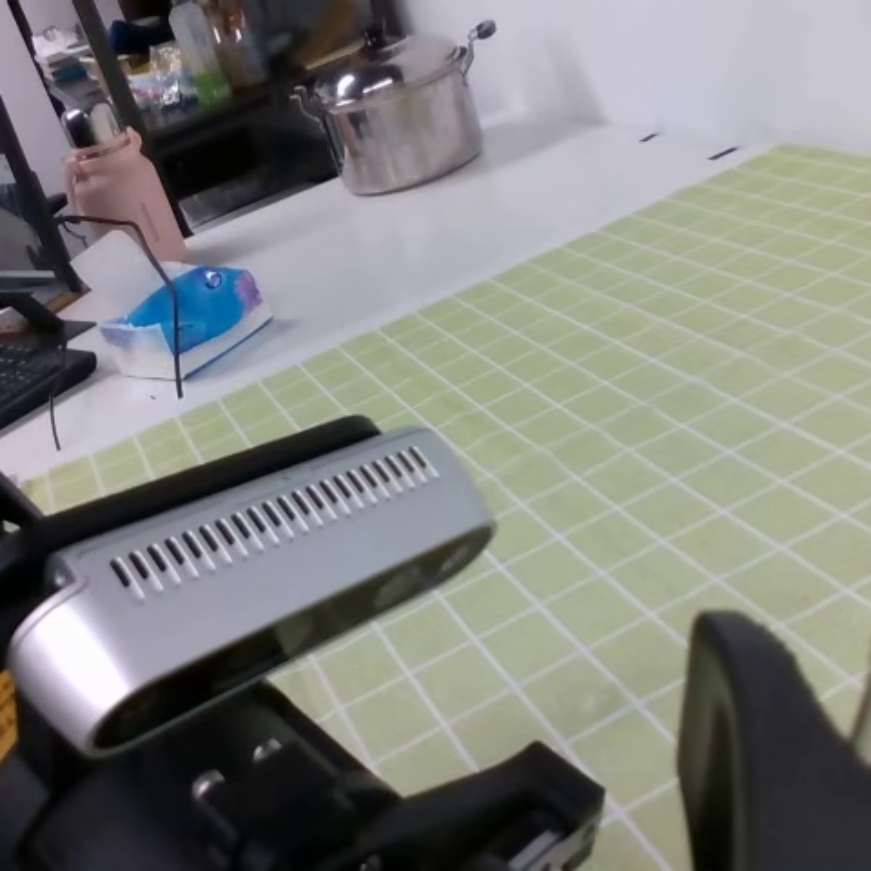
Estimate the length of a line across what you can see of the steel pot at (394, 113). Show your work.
Actual size: about 19.7 cm
Opposite edges: (392, 43), (407, 188)
Size in the image = sqrt((407 - 392)^2 + (188 - 43)^2) = 146 px
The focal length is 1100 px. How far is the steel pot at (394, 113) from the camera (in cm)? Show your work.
Distance from the camera = focal length * actual size / size in the image = 1100 * 19.7 / 146 = 148.4 cm
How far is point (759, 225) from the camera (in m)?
0.959
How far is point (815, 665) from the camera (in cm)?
49.6
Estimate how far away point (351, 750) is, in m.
0.530
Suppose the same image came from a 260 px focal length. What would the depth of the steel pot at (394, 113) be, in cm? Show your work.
Distance from the camera = focal length * actual size / size in the image = 260 * 19.7 / 146 = 35.1 cm
